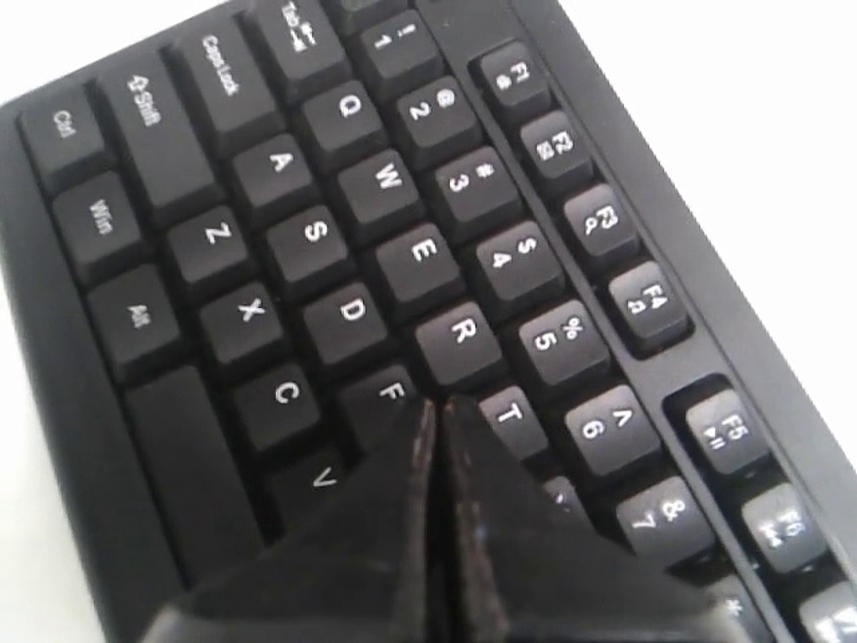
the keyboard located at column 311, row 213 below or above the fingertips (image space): above
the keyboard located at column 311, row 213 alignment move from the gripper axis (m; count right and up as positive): -0.026, 0.040
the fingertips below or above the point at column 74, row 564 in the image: above
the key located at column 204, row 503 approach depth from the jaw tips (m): 0.007
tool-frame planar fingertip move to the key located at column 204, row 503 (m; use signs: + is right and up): -0.045, -0.010
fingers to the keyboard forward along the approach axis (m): 0.038
